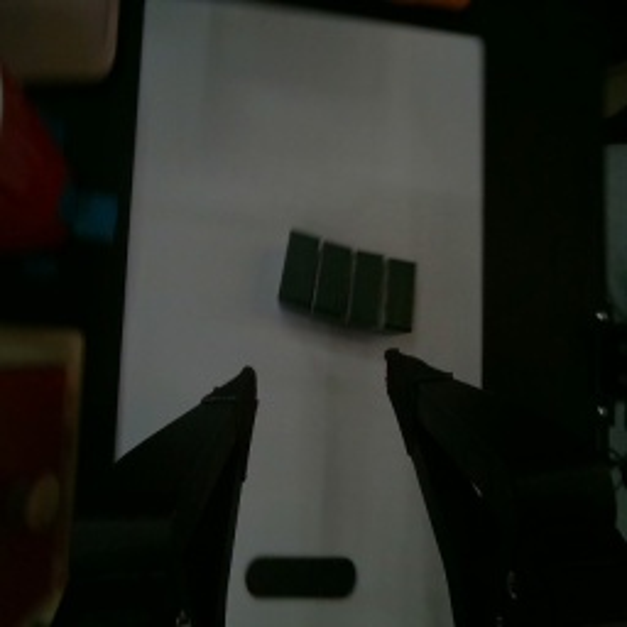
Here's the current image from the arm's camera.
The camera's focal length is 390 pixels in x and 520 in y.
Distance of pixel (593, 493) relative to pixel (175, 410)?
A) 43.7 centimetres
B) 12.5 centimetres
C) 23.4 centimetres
C)
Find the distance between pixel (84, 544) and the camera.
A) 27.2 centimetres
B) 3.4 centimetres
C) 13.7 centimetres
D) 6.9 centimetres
D)
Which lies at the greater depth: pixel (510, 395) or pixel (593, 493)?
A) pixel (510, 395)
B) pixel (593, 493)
A)
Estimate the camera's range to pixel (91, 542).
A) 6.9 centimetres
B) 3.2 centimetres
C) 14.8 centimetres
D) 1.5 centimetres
A)
